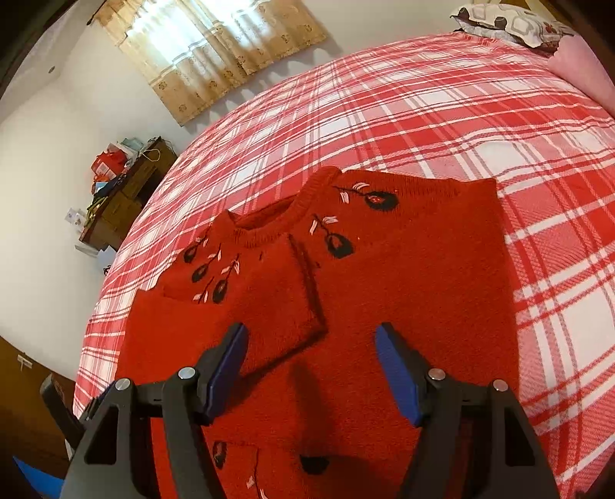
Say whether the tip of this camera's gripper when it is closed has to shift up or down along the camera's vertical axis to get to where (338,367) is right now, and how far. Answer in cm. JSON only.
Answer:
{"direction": "down", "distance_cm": 2.1}

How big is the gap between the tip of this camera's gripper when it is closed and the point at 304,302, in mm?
28

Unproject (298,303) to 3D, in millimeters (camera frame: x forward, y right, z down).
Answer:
(158, -7, 26)

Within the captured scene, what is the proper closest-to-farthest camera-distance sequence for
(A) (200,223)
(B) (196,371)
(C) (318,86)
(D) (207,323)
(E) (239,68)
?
(B) (196,371), (D) (207,323), (A) (200,223), (C) (318,86), (E) (239,68)

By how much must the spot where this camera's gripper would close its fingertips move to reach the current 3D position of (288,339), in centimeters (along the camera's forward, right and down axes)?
(1.6, -1.5, 1.2)

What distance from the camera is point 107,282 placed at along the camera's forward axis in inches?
20.59

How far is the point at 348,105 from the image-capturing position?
1.081 ft

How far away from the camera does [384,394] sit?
0.102 metres

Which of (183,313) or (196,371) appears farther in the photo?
(183,313)

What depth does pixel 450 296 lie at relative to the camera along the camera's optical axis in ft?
0.359

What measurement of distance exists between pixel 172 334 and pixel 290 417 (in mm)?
173

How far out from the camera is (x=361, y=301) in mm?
140

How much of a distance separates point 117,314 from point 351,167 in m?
0.536

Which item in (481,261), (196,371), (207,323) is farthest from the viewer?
(207,323)

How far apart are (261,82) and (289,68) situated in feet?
0.855

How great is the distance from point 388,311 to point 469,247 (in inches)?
2.48

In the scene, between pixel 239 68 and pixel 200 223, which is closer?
pixel 200 223

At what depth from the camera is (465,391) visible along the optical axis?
0.061 meters

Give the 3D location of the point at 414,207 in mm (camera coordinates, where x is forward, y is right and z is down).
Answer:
(158, 77, -42)

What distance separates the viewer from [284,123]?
0.425 m

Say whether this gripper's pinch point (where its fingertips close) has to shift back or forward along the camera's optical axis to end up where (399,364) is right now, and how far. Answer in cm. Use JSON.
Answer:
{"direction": "back", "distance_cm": 5.1}

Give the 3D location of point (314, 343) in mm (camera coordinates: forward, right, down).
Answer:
(138, 3, 48)

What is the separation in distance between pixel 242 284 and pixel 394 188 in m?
0.155

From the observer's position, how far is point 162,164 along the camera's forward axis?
5.967ft

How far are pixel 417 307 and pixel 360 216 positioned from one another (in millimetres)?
88

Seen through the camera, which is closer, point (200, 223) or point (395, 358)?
point (395, 358)

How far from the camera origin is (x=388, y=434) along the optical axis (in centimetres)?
8.8
